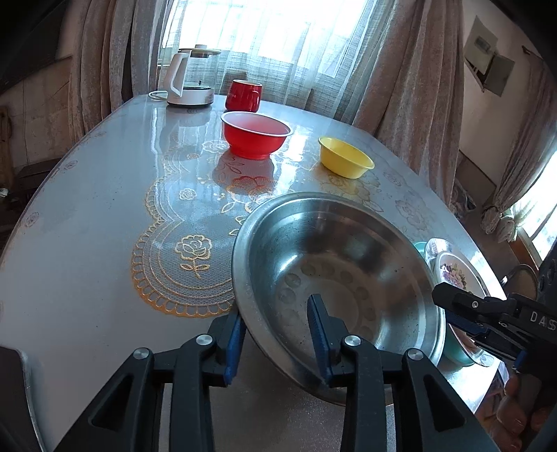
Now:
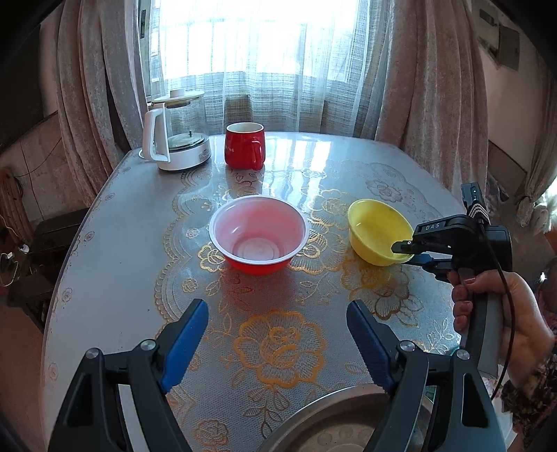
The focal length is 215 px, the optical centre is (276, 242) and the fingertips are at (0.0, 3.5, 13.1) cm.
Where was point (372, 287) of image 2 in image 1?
[339, 186]
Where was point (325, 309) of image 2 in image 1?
[301, 185]
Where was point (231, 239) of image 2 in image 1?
[235, 123]
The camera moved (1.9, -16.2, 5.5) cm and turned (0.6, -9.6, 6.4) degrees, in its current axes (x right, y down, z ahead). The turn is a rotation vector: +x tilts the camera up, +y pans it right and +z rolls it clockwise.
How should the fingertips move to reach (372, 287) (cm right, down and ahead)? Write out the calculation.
In image 1: (339, 186)
Lens distortion: too large to triangulate
Depth: about 25.8 cm
Right of the camera: about 12.7 cm
Down from the camera: about 6.0 cm
Offset = (right, down, depth) - fingertips = (12.7, 6.0, 25.8) - (0.0, 3.5, 13.1) = (12.7, 2.5, 12.7) cm
Between the fingers? no
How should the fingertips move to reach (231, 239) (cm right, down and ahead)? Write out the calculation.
In image 1: (235, 123)
Lens distortion: too large to triangulate
Depth: about 27.4 cm
Right of the camera = (x - centre x) * depth / focal length = (231 - 276) * 27.4 / 215 = -5.7 cm
Down from the camera = (y - centre y) * depth / focal length = (239 - 242) * 27.4 / 215 = -0.4 cm
Offset = (right, down, depth) - fingertips = (-5.7, -0.4, 27.4) - (0.0, 3.5, 13.1) = (-5.7, -3.9, 14.3) cm
Between the fingers? no
